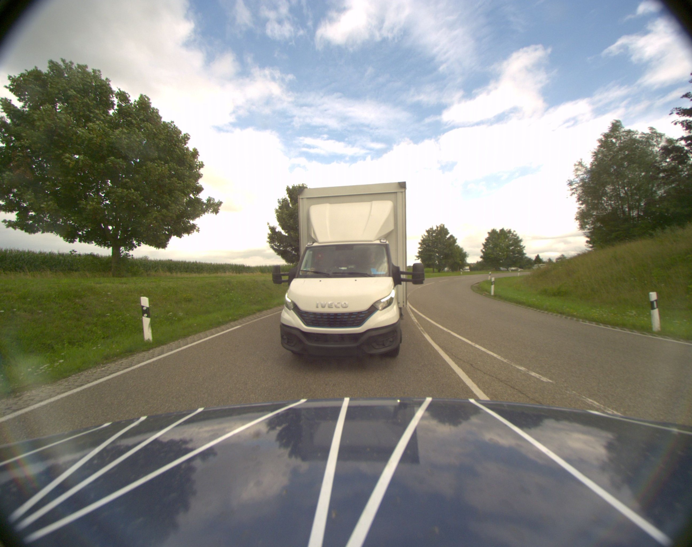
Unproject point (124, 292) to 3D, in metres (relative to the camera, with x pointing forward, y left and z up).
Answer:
(7.98, 7.33, -0.55)

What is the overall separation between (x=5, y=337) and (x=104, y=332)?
4.88ft

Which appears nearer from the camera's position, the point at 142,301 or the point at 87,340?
the point at 87,340

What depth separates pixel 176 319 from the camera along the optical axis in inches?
316

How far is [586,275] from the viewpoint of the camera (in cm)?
1410

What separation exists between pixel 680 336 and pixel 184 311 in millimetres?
14615

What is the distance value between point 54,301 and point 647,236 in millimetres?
31291

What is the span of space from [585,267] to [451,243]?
123ft

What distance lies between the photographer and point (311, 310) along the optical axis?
360 centimetres

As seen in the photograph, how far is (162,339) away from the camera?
610 centimetres

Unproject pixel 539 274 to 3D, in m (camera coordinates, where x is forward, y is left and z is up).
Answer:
(20.12, -15.95, 0.18)

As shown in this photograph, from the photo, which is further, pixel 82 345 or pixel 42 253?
pixel 42 253

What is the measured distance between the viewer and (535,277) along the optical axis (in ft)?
67.5

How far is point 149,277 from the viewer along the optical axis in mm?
14915

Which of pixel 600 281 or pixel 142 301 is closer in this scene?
pixel 142 301

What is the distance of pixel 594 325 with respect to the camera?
7.68m

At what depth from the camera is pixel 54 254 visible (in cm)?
1938

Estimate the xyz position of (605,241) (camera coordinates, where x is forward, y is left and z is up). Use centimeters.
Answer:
(1957, -2081, 277)

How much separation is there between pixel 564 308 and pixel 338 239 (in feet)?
37.3

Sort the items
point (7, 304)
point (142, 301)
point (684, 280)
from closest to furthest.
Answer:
point (7, 304) → point (142, 301) → point (684, 280)

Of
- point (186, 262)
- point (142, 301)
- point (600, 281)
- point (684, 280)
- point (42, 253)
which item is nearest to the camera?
point (142, 301)

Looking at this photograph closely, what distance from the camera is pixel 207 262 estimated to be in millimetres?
34162

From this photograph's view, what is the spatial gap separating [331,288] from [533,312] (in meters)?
9.90
